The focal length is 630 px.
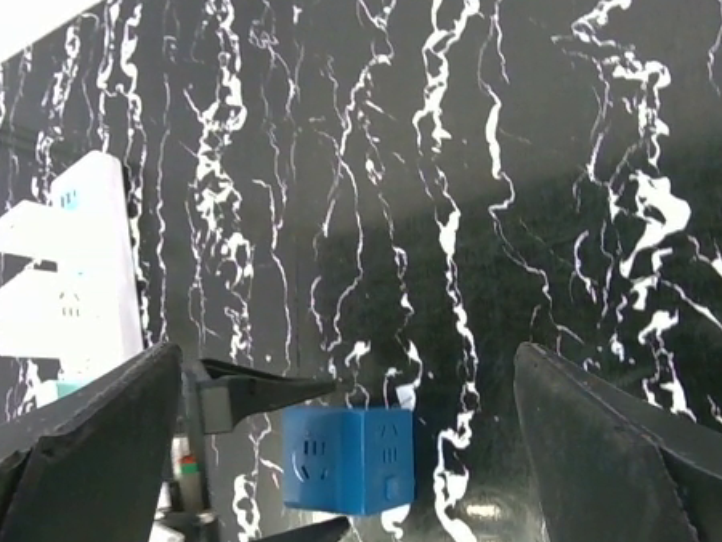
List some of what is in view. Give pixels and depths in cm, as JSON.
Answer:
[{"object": "cube", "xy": [347, 461], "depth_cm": 35.4}]

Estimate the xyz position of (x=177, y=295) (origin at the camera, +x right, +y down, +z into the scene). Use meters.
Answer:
(-0.159, 0.022, 0.542)

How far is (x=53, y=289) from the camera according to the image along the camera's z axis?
595mm

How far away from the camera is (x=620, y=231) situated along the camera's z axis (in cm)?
35.2

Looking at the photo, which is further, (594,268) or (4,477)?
(594,268)

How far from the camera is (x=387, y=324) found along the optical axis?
1.389ft

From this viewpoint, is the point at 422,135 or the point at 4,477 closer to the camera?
the point at 4,477

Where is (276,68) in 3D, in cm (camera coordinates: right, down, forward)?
(-7.0, -16.8, 52.1)

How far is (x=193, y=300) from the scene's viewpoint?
1.737 ft

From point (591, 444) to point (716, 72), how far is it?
31.0 centimetres

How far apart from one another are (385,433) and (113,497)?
27.4 cm

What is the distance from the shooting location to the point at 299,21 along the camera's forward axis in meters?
0.52

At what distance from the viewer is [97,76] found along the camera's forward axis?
0.67m

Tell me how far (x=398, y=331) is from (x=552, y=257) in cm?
11.1

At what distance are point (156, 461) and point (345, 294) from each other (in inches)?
12.52

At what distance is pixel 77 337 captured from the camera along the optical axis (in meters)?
0.58

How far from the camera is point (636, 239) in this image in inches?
13.63

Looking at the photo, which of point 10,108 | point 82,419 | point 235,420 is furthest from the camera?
point 10,108
